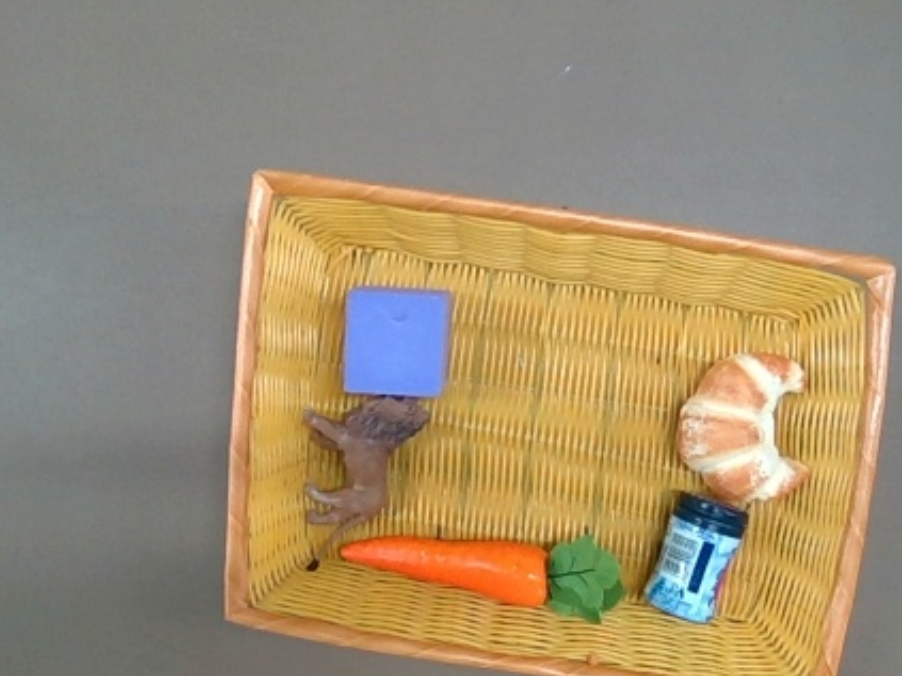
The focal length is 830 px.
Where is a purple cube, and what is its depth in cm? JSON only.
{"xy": [395, 338], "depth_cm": 49.7}
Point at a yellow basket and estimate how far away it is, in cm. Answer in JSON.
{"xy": [564, 653], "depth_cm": 53.1}
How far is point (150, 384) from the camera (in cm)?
56.7
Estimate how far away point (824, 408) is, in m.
0.524
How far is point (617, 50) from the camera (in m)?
0.540
